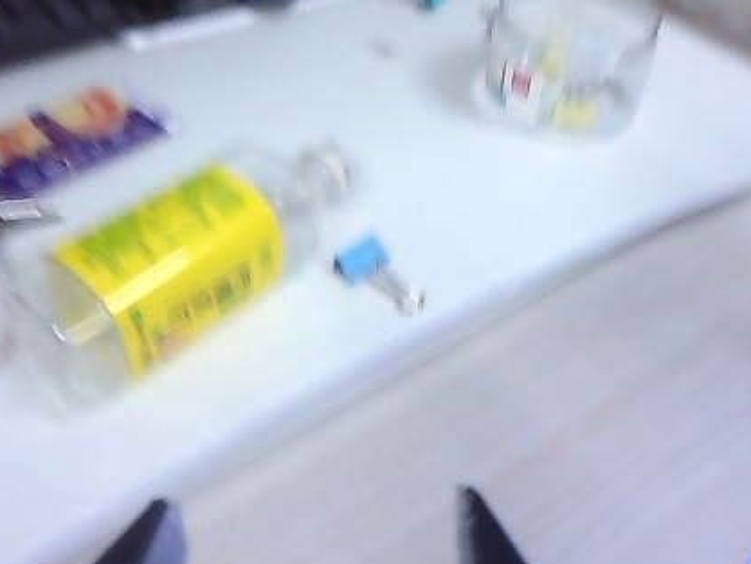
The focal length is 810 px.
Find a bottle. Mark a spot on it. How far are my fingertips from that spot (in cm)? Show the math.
Where the fingertips would meet: pixel (319, 517), depth ~ 9.5 cm
Bottle: pixel (153, 276), depth ~ 32.5 cm
Forward = object depth - fingertip depth = 32.5 - 9.5 = 23.0 cm
Right of the fingertips ~ -8.8 cm
Down from the fingertips ~ -0.3 cm
Total distance = sqrt(forward**2 + right**2 + down**2) = sqrt(23.0**2 + (-8.8)**2 + (-0.3)**2) = 24.6 cm
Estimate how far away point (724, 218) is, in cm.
53.9
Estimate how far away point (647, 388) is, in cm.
43.2
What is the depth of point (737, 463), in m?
0.399
